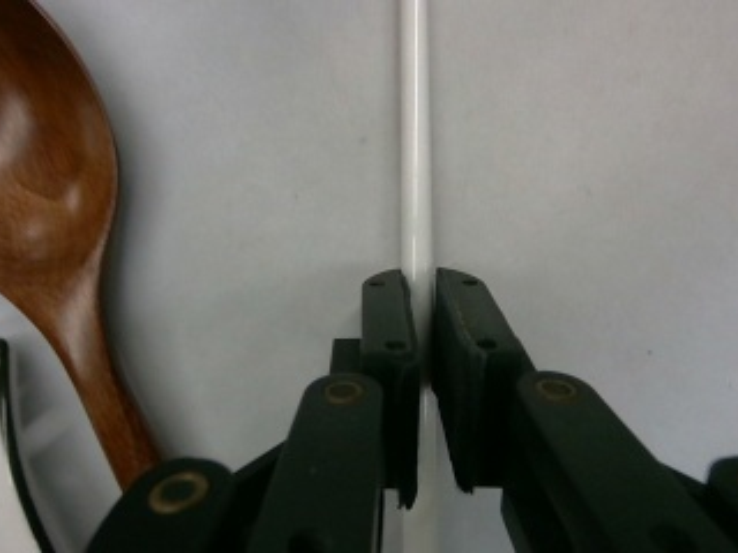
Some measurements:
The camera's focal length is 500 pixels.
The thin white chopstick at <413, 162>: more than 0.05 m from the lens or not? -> yes
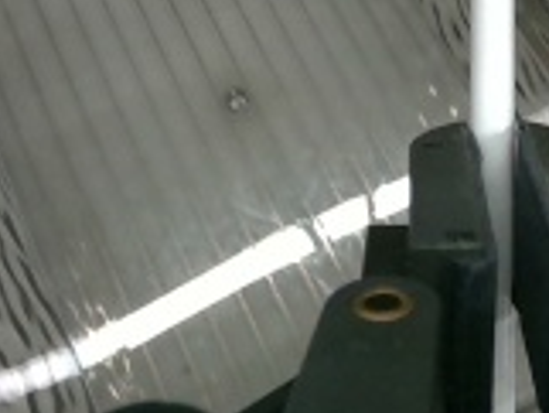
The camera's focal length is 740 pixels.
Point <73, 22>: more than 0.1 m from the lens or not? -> yes
